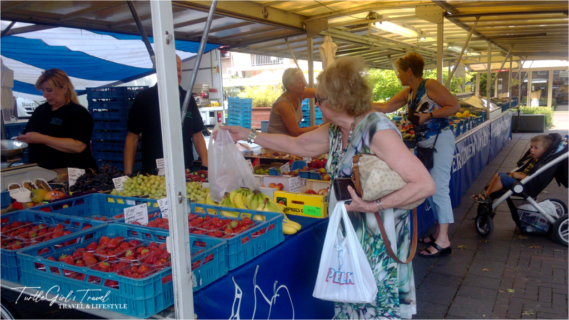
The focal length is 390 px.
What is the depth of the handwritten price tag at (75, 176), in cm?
342.8
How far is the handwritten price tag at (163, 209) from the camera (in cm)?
225.4
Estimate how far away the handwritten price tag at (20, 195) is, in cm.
279.5
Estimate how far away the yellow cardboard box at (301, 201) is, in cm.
264.8
